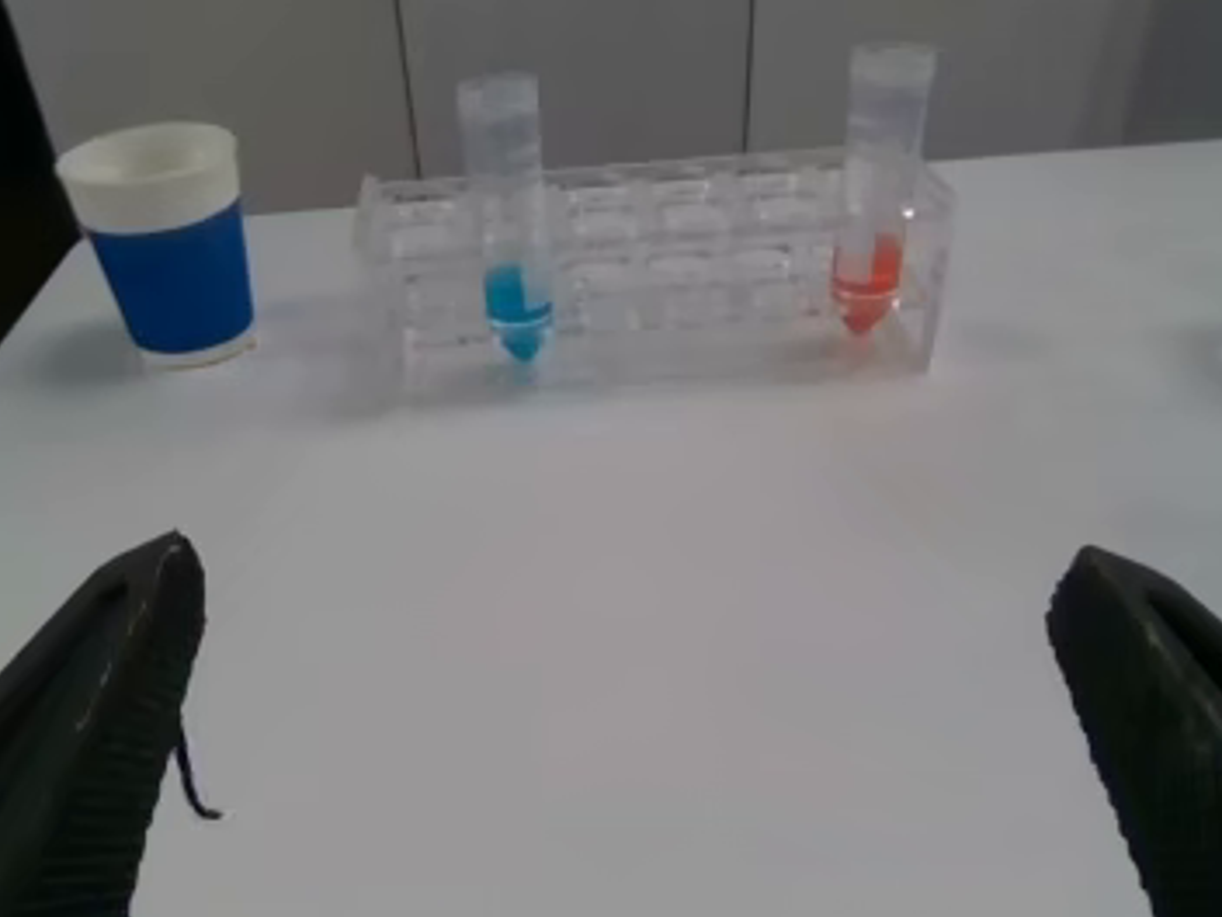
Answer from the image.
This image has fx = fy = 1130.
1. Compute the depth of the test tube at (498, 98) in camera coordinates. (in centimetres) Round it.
~44 cm
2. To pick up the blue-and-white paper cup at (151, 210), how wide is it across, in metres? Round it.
~0.06 m
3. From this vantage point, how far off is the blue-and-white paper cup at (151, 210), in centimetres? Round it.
~47 cm
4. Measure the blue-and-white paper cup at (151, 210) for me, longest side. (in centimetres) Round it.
~11 cm
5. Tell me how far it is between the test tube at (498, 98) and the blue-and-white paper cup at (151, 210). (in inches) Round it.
~6 in
